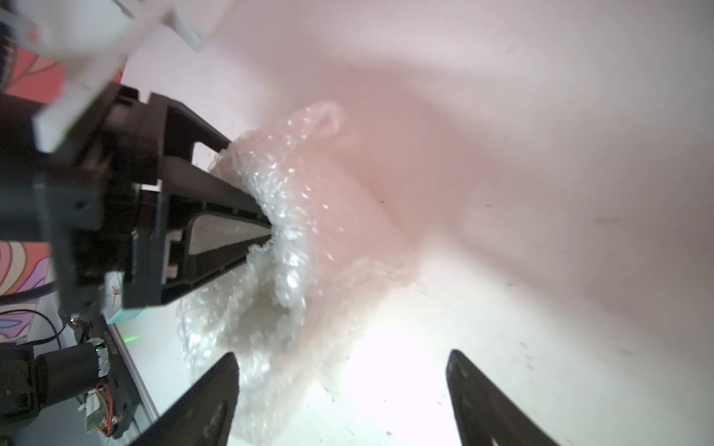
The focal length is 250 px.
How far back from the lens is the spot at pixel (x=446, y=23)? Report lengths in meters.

about 0.179m

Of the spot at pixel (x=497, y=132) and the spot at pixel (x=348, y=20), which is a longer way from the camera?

the spot at pixel (x=348, y=20)

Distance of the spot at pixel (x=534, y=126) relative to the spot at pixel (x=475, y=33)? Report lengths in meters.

about 0.073m

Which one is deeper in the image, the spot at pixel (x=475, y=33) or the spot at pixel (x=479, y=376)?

the spot at pixel (x=475, y=33)

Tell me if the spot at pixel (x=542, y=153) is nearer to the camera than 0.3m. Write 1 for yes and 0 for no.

1

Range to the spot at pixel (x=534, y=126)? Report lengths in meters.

about 0.152m

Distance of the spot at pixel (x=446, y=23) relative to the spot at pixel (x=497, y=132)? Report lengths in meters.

about 0.085m

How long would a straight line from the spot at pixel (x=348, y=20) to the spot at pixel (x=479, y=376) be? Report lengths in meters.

about 0.253m

